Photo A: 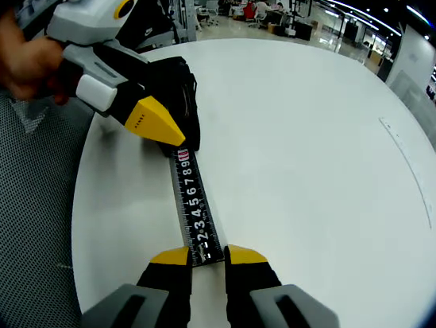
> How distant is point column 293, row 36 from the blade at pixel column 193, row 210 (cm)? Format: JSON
{"result_cm": 483.7}
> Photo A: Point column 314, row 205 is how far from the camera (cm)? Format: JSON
{"result_cm": 14.6}
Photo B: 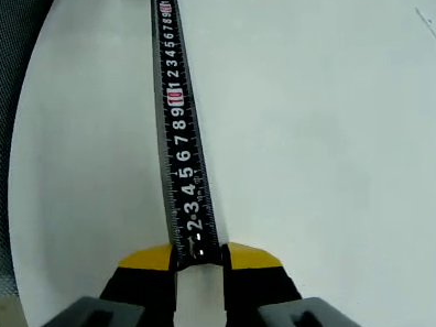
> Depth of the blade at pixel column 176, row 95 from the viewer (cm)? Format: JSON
{"result_cm": 14.3}
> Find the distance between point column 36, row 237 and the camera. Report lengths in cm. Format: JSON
{"result_cm": 12.7}
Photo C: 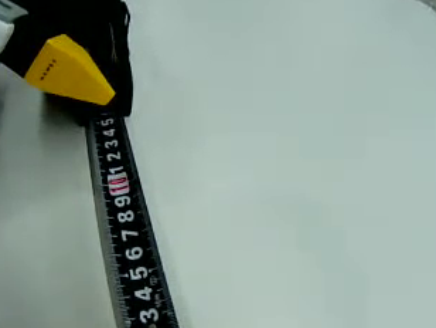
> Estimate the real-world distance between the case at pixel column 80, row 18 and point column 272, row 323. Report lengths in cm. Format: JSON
{"result_cm": 19.5}
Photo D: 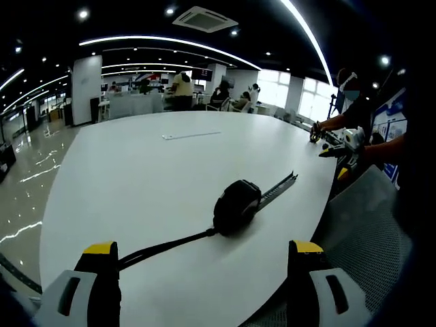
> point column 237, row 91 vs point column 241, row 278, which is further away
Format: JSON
{"result": "point column 237, row 91"}
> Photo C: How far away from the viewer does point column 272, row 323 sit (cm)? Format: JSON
{"result_cm": 13.0}
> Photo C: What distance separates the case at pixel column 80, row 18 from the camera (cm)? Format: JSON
{"result_cm": 14.7}
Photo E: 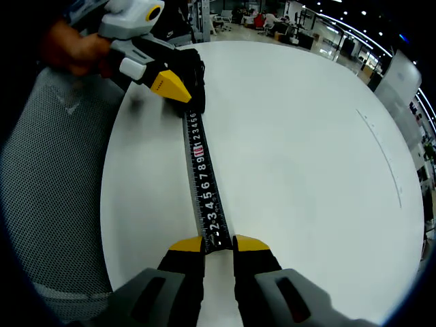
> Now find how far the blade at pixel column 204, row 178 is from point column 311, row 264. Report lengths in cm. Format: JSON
{"result_cm": 15.4}
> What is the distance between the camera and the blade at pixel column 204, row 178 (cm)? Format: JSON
{"result_cm": 13.4}
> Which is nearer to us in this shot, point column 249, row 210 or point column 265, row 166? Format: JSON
{"result": "point column 249, row 210"}
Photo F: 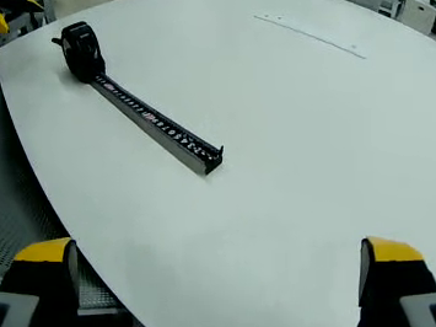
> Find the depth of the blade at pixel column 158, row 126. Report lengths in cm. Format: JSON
{"result_cm": 28.5}
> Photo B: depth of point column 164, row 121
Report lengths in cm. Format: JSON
{"result_cm": 13.6}
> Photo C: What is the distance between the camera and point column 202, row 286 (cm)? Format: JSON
{"result_cm": 13.7}
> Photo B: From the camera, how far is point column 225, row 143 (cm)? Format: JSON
{"result_cm": 15.1}
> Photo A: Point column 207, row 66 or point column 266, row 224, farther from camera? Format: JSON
{"result": "point column 207, row 66"}
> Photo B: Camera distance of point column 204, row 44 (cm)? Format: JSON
{"result_cm": 17.1}
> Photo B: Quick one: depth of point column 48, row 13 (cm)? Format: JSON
{"result_cm": 18.2}
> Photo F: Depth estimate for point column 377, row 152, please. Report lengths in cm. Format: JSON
{"result_cm": 28.9}
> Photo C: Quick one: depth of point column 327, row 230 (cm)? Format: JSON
{"result_cm": 16.5}
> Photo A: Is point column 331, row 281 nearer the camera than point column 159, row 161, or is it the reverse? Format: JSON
{"result": "point column 331, row 281"}
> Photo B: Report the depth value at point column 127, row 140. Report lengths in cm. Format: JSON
{"result_cm": 14.9}
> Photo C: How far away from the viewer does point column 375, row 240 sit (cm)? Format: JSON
{"result_cm": 16.6}
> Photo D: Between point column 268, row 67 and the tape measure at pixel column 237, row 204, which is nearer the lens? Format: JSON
{"result": "tape measure at pixel column 237, row 204"}
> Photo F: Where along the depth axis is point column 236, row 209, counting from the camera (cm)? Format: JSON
{"result_cm": 23.8}
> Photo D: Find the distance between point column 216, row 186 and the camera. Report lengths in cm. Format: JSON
{"result_cm": 34.4}
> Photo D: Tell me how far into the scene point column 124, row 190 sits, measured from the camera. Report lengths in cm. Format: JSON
{"result_cm": 29.0}
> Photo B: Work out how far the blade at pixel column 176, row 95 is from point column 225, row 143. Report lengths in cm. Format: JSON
{"result_cm": 4.5}
